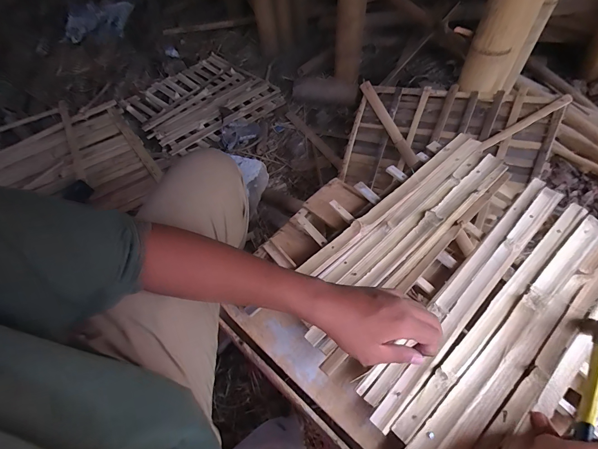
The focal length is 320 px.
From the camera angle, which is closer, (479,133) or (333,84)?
(479,133)

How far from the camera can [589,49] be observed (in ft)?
3.77

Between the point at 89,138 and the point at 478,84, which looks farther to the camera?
the point at 89,138

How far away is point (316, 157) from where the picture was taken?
1171mm

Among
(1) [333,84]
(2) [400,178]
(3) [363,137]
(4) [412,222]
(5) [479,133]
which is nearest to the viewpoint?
(4) [412,222]

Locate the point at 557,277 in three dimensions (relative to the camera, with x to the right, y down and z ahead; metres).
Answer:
(0.398, 0.081, 0.499)

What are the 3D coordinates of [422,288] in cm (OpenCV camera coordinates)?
(19.7, 10.2, 51.5)

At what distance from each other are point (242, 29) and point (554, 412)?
5.830ft

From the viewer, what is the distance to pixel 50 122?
1.15m

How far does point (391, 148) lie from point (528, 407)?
0.69m

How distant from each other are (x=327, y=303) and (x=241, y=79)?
4.087 ft

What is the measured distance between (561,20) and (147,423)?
1.66 metres

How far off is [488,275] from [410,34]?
1264 mm

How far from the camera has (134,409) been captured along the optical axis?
31.5 cm

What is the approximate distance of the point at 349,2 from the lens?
1095 mm

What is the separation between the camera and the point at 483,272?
51.5 cm

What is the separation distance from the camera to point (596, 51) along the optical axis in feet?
3.77

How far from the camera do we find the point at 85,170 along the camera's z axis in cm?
96.5

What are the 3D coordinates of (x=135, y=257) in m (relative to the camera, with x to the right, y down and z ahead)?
(-0.169, 0.034, 0.336)

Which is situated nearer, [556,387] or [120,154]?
[556,387]

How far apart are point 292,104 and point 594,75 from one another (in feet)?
3.79

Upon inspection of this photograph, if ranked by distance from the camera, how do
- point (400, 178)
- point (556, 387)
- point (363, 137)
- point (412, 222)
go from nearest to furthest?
point (556, 387), point (412, 222), point (400, 178), point (363, 137)

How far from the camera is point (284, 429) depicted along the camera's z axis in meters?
0.64
